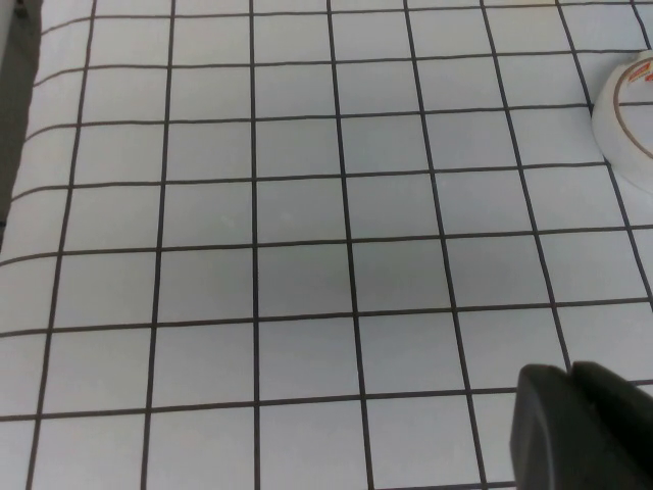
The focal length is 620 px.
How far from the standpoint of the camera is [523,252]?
34.2cm

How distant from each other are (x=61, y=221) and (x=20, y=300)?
0.049 metres

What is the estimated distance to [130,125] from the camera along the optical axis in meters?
0.377

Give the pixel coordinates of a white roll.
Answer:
(626,111)

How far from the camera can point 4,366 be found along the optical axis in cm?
30.6

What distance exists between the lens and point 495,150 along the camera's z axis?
1.226ft

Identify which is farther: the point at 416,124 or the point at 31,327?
the point at 416,124

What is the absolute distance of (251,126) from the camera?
14.92 inches

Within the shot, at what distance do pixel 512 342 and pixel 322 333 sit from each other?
0.318 ft

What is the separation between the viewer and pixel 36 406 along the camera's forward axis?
29.8cm

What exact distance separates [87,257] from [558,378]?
0.936ft

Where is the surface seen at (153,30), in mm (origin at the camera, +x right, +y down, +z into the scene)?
(-116, -148, 415)

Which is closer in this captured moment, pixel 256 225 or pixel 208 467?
pixel 208 467

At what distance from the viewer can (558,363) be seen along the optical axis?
314mm

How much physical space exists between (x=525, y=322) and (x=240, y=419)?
6.03 inches

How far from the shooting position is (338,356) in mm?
312

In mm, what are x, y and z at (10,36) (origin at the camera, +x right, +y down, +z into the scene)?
(-241, -164, 474)

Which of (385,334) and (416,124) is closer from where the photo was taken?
(385,334)
